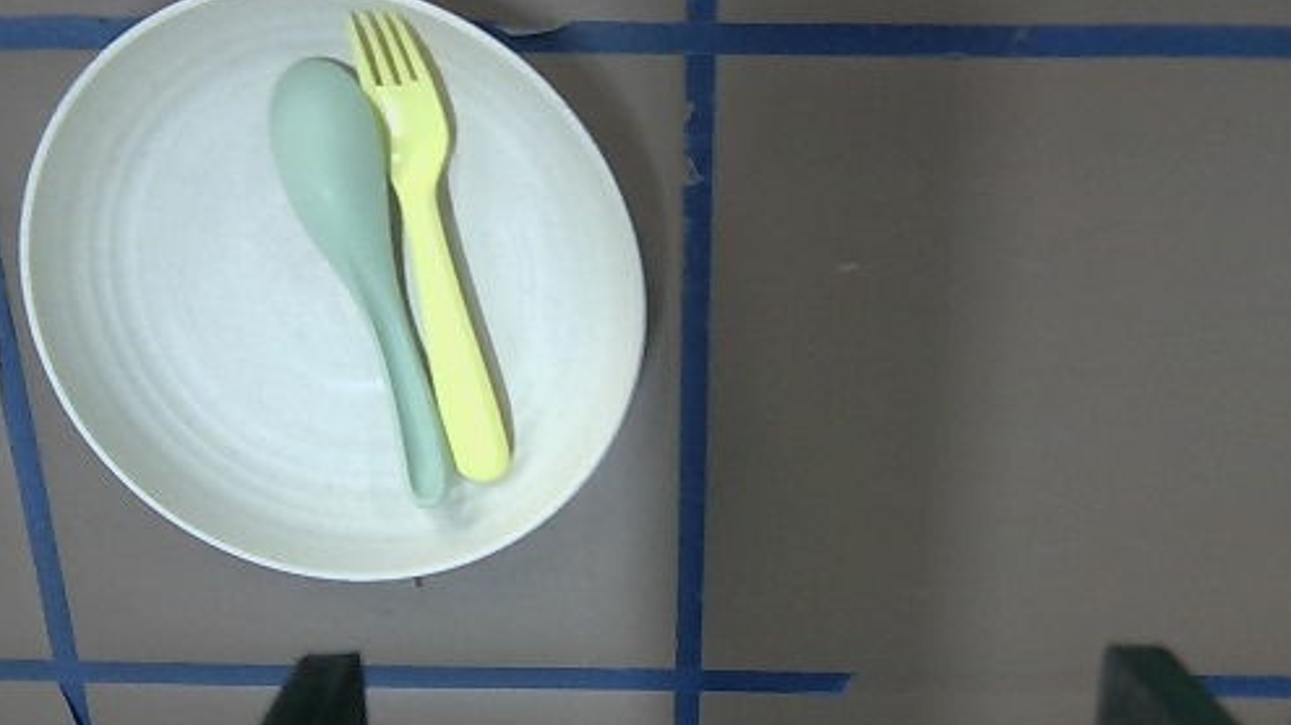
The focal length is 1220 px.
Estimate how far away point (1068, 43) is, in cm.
38.5
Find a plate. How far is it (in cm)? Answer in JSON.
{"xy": [212, 358], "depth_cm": 42.1}
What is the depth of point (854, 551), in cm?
45.0
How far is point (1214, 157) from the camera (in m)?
0.397
